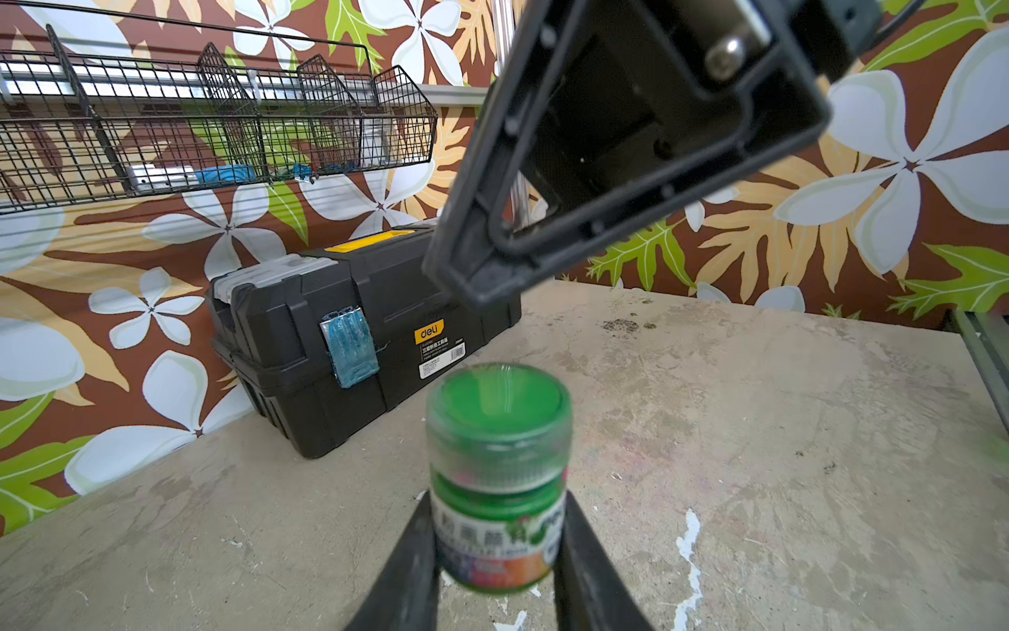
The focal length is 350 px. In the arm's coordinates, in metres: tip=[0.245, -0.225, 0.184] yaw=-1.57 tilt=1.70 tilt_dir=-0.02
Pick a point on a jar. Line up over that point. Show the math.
Jar: pixel (498, 438)
Where the gripper would land: (501, 510)
Error right in the picture ~ 0.005 m
Error up in the picture ~ -0.019 m (as if seen from straight overhead; perspective puts the point's pixel above the landing spot)
Picture right, in the arm's axes = (cos(yaw), sin(yaw)) = (cos(-1.57), sin(-1.57)) = (0.001, -1.000)
Picture up, in the arm's axes = (-sin(yaw), cos(yaw)) = (1.000, 0.001)
Move = error right * picture right + error up * picture up = 0.005 * (0.001, -1.000) + (-0.019) * (1.000, 0.001) = (-0.019, -0.005) m
Goal = tip + move = (0.245, -0.225) + (-0.019, -0.005) = (0.226, -0.230) m
Distance to move = sqrt((-0.019)**2 + (-0.005)**2) = 0.01965 m
Lined up before moving (within 0.02 m)? 0.01965 < 0.02, so yes
